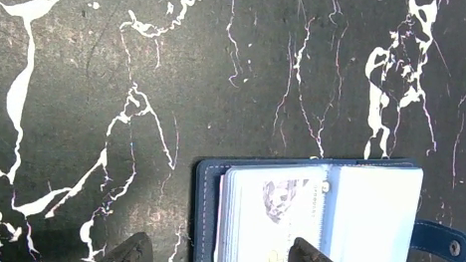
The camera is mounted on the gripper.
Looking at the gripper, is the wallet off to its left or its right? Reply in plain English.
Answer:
I'd say right.
